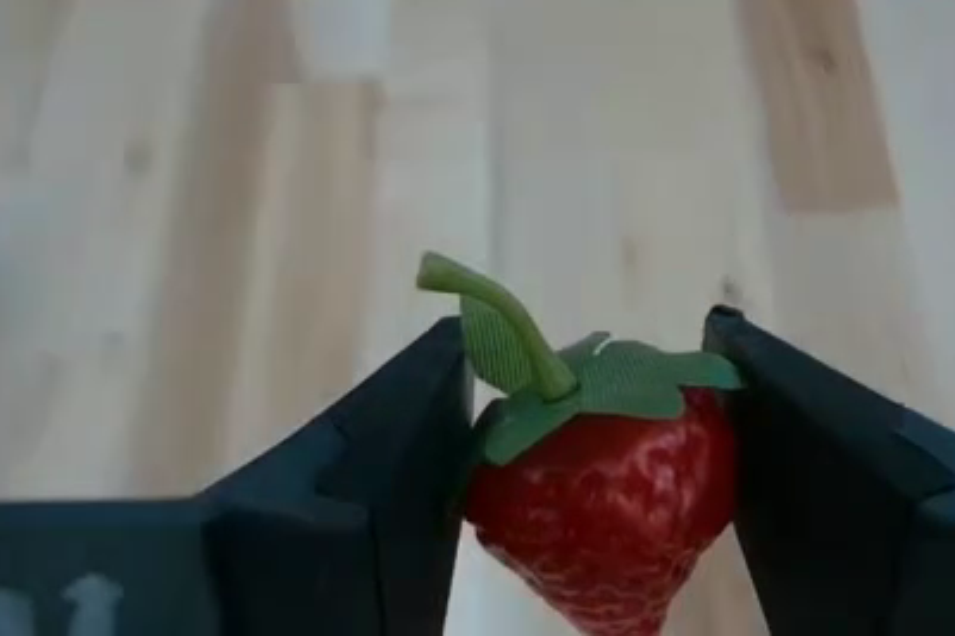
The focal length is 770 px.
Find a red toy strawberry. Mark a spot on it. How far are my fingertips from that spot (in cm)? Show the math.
Where the fingertips would meet: pixel (583, 351), depth ≈ 11.0 cm
Red toy strawberry: pixel (596, 501), depth ≈ 8.1 cm
Ahead = object depth − fingertip depth = 8.1 − 11.0 = -2.9 cm
Right of the fingertips ≈ -0.1 cm
Down from the fingertips ≈ 1.1 cm
Straight-line distance = √(ahead² + right² + down²) = √((-2.9)² + (-0.1)² + 1.1²) = 3.1 cm
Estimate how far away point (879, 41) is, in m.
0.26
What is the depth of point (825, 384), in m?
0.08
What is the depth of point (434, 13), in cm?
30.3
